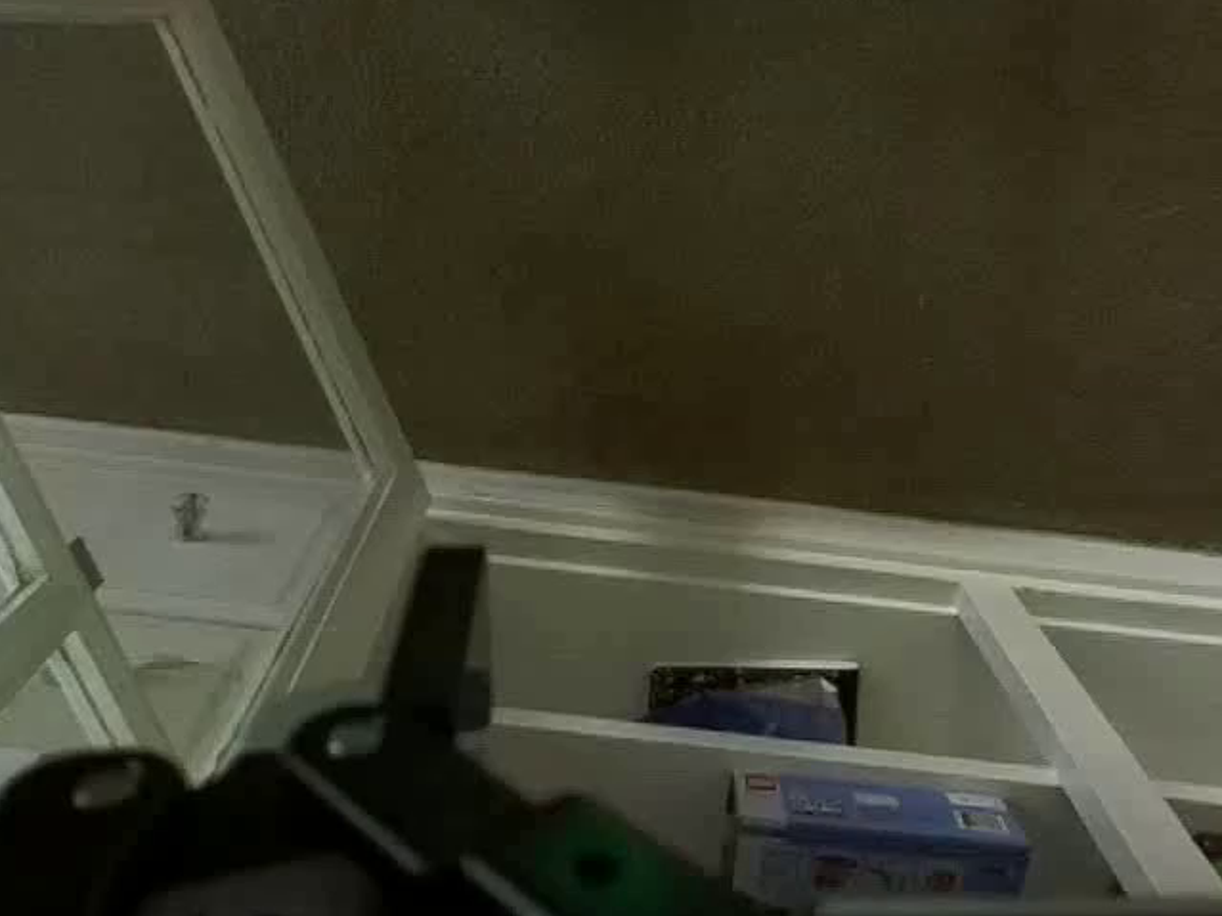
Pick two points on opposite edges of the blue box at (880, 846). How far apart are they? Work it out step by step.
Actual size ≈ 19.4 cm
Edges: (733, 837), (1027, 856)
Apparent size = sqrt((1027 - 733)^2 + (856 - 837)^2) = 295 px
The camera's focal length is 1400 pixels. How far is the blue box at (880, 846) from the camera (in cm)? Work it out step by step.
Distance from the camera = focal length * actual size / apparent size = 1400 * 19.4 / 295 = 92.1 cm
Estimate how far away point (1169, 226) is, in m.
1.251
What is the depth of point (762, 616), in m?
1.268
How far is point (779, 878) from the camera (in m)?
0.931
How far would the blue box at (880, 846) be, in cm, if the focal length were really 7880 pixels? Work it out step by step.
Distance from the camera = focal length * actual size / apparent size = 7880 * 19.4 / 295 = 518.2 cm
